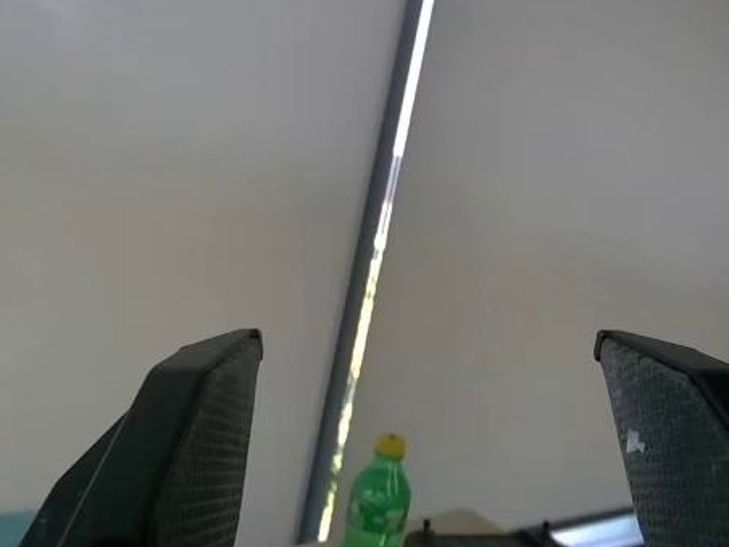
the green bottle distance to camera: 62.2 centimeters.
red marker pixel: Can't see any red marker.
